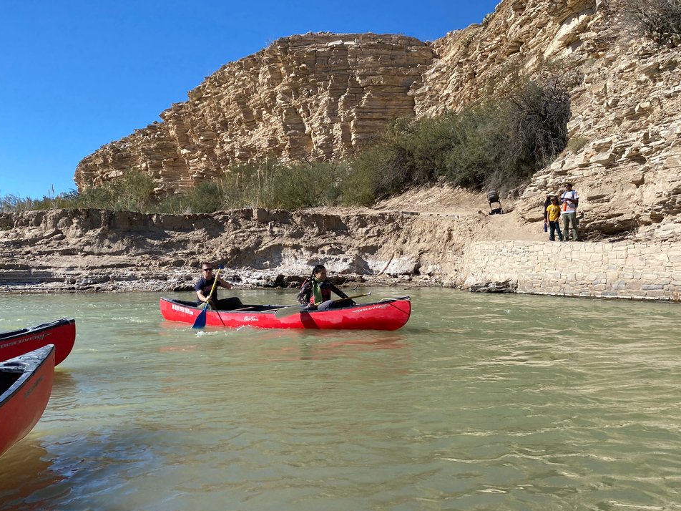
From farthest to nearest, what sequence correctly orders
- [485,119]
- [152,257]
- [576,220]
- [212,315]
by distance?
[485,119], [152,257], [576,220], [212,315]

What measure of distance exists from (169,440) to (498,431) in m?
2.11

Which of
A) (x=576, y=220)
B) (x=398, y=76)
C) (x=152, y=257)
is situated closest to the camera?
(x=576, y=220)

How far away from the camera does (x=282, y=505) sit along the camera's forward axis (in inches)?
104

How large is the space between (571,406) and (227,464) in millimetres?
2479

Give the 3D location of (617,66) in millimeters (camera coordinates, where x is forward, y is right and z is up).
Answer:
(17358, 8568, 5827)

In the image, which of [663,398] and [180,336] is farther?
[180,336]

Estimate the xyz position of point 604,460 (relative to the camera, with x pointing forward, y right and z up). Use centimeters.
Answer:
(302, 142, -111)

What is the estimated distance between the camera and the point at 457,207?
20.7 meters

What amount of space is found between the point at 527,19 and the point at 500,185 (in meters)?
9.51

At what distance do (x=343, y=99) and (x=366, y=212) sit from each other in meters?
14.9

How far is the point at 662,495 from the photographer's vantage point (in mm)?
2583

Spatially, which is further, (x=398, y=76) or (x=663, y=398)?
(x=398, y=76)

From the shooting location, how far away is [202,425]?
3.90 m

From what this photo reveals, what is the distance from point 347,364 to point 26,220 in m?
16.7

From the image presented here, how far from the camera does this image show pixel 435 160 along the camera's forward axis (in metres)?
22.8

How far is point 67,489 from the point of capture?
2.92m

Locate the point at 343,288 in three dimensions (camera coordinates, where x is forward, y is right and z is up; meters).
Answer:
(16.31, 0.09, -0.97)

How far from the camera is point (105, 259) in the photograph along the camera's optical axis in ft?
57.9

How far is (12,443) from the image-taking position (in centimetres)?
319

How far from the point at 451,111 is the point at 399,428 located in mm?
23398

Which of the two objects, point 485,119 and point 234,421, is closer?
point 234,421

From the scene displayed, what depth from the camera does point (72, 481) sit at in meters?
3.03
